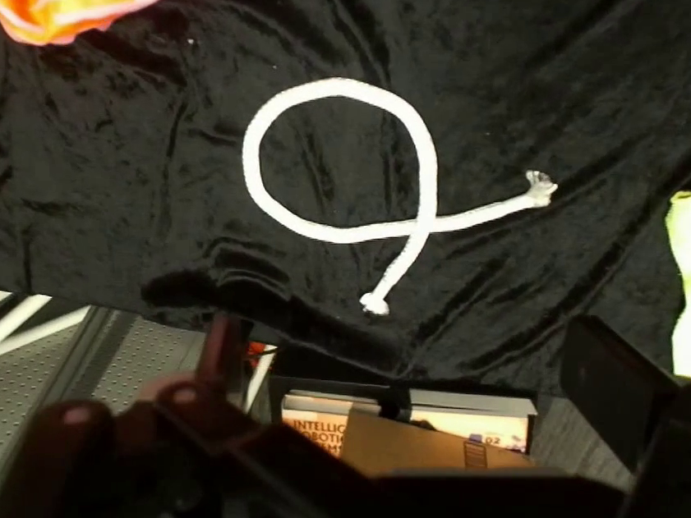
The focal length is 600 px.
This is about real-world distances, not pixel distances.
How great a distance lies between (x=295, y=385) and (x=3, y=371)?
67.9cm

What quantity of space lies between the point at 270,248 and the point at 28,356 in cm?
102.4

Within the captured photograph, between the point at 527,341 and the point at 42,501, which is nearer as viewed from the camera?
the point at 42,501

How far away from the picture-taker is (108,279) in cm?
62.5

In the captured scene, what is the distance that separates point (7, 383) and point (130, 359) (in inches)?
11.37

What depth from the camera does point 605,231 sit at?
52.5 centimetres

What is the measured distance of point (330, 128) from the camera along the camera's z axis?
512mm

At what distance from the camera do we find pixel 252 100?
0.51 meters

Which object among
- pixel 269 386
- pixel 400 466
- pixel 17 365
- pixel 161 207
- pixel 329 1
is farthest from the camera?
pixel 17 365

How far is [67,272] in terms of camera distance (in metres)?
0.63

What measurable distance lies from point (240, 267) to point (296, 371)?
0.57 m

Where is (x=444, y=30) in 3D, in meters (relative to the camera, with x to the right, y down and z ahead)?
(0.074, -0.174, 0.466)

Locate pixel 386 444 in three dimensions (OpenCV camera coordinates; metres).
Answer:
(0.069, 0.324, 1.066)

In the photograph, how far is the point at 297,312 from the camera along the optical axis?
1.964 feet

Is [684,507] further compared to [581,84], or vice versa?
[581,84]

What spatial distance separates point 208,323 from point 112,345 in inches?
39.86

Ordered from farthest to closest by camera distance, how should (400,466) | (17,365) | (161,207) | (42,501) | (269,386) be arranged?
(17,365) → (269,386) → (400,466) → (161,207) → (42,501)

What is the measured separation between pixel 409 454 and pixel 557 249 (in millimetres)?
624

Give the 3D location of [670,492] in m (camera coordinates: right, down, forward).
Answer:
(0.044, 0.032, 0.087)

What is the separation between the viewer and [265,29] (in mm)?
481

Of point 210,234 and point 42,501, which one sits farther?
point 210,234

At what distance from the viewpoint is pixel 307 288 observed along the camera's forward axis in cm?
59.3

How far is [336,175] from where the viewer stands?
1.744 ft
